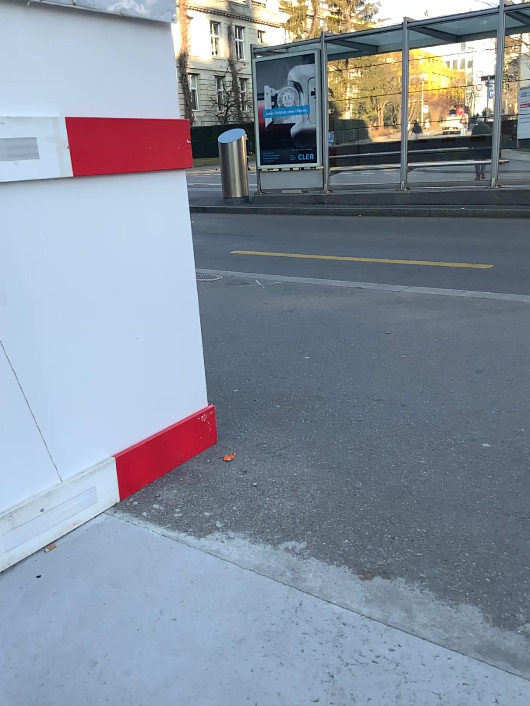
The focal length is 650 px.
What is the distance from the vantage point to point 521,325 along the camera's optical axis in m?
3.77

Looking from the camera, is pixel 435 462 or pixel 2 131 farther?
pixel 435 462

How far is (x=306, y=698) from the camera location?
1.23 m

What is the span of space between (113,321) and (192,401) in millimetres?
480

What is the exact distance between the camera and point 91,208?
1.78 meters

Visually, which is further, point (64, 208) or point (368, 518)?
point (368, 518)

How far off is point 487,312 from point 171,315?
103 inches

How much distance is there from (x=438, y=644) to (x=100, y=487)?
103 cm

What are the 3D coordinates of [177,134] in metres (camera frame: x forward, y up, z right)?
(1.97, 0.66, -0.26)

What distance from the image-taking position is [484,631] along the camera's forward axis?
1381mm

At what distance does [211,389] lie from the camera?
9.73 ft

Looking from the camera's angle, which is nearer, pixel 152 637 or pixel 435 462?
pixel 152 637

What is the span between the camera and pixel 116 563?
1.70 m

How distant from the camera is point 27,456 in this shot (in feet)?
5.58

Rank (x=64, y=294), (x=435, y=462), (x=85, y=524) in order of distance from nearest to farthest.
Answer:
(x=64, y=294) → (x=85, y=524) → (x=435, y=462)

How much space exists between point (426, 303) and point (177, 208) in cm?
270

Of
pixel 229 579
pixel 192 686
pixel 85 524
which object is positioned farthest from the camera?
pixel 85 524

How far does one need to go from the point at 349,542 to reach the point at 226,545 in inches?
12.9

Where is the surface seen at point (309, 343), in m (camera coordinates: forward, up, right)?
(3.59, 0.05, 0.25)

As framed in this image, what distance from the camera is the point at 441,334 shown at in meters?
3.66

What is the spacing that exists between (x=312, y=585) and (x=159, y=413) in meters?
0.80

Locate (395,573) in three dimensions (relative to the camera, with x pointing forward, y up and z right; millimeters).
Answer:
(1598, -540, 319)

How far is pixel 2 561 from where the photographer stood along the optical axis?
165 cm
